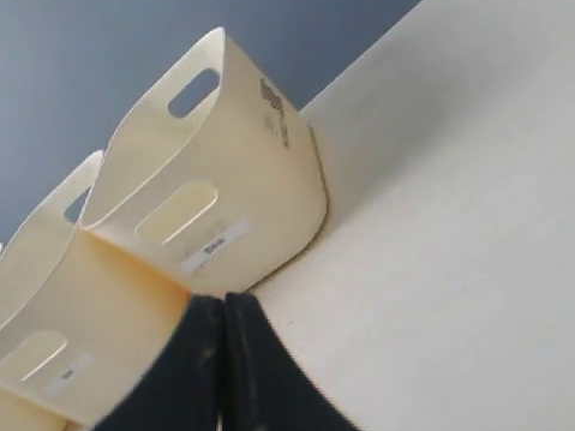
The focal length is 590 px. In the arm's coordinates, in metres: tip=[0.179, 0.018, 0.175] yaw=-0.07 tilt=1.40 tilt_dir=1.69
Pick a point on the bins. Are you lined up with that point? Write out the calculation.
Bins: pixel (205, 174)
Going straight down, the gripper lands: below the picture
Error right in the picture ~ -0.122 m
Error up in the picture ~ 0.283 m
Picture right, in the arm's axes = (cos(yaw), sin(yaw)) = (cos(-0.07), sin(-0.07)) = (0.998, -0.070)
Picture up, in the arm's axes = (-sin(yaw), cos(yaw)) = (0.070, 0.998)
Move = error right * picture right + error up * picture up = -0.122 * (0.998, -0.070) + 0.283 * (0.070, 0.998) = (-0.102, 0.291) m
Goal = tip + move = (0.179, 0.018) + (-0.102, 0.291) = (0.077, 0.309) m
Length of the move = sqrt((-0.102)**2 + 0.291**2) = 0.308 m
Lined up (within 0.02 m)? 0.308 >= 0.02, so no
